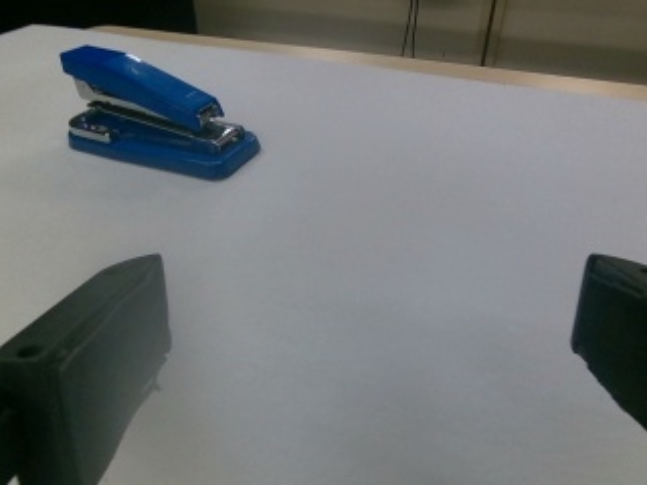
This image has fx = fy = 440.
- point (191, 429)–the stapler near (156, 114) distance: 20.1 cm
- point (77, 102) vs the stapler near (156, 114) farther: Point (77, 102)
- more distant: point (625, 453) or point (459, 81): Point (459, 81)
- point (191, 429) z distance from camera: 14.7 cm
